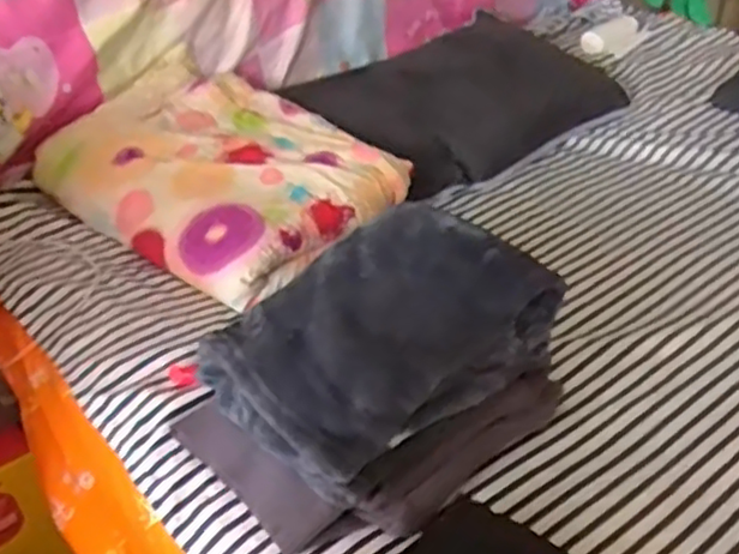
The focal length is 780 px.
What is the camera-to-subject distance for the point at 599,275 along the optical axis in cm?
109.6

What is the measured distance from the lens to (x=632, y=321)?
3.289 ft

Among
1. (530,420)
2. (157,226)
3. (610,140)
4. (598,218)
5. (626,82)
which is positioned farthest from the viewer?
(626,82)

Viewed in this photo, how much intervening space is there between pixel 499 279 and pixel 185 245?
44.4 centimetres

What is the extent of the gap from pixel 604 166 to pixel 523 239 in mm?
267

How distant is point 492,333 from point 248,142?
1.852ft

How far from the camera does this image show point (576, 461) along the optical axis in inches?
31.47

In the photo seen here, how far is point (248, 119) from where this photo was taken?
4.086 ft

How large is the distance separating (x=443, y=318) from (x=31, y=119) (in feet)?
2.509

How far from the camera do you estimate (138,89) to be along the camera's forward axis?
1264mm

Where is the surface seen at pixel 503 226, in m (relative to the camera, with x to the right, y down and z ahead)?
(0.205, -0.078, 1.192)

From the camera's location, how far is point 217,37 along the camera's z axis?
1.315 m

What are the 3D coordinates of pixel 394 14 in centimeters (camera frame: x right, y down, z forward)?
(4.8, -51.4, 152.2)

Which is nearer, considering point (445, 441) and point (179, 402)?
point (445, 441)

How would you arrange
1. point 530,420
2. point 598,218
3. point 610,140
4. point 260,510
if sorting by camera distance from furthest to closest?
point 610,140
point 598,218
point 530,420
point 260,510

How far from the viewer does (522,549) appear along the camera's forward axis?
2.125 feet

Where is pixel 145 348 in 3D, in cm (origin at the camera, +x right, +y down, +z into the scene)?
(-26.7, 8.5, 93.1)

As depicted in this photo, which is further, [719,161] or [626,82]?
[626,82]

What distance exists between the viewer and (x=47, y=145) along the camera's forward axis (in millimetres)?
1179

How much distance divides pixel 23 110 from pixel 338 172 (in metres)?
0.475

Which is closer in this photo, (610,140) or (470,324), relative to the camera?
(470,324)

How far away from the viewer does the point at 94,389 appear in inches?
34.55

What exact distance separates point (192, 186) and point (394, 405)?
0.520 meters
